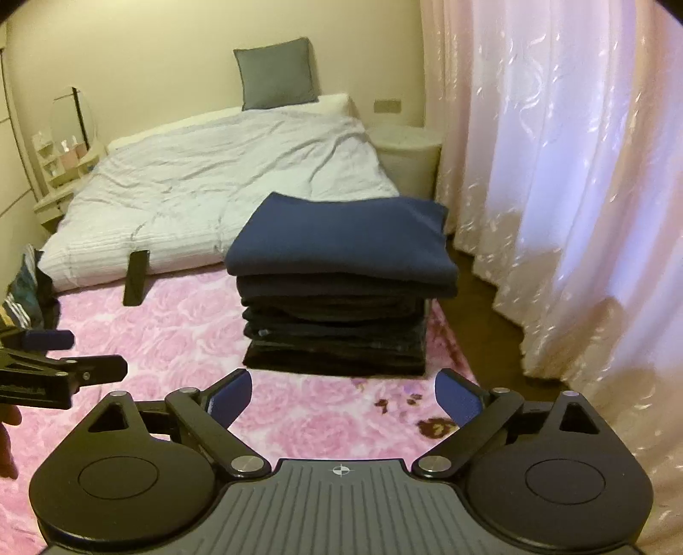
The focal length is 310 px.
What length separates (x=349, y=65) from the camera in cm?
140.9

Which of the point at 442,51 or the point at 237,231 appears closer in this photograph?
the point at 237,231

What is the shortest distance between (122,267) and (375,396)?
29.85 inches

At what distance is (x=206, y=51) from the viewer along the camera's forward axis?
3.898 feet

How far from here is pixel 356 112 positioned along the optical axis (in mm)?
1607

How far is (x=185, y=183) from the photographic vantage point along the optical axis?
41.17 inches

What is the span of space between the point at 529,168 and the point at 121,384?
54.09 inches

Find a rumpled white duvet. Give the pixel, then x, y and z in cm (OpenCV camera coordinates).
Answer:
[222, 179], at (-42.5, -39.8, 103.4)

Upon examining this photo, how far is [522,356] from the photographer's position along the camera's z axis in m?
1.08

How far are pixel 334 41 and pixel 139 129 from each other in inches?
46.45

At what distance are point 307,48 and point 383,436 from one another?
1734mm

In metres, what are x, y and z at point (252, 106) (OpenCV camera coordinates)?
(-0.460, -0.954, 1.394)

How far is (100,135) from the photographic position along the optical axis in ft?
4.24

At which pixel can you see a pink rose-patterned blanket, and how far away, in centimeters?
[299, 423], 48.7 centimeters

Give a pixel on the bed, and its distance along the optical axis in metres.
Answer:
(179, 342), 0.637 metres

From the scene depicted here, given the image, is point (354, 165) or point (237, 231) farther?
point (354, 165)

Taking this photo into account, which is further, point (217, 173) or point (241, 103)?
point (241, 103)

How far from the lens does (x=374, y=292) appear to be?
45.6 cm

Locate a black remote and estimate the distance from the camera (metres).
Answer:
(135, 278), 0.738 metres

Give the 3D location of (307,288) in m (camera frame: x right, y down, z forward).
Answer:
(-0.051, -0.004, 0.471)

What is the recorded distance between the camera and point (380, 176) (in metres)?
0.98
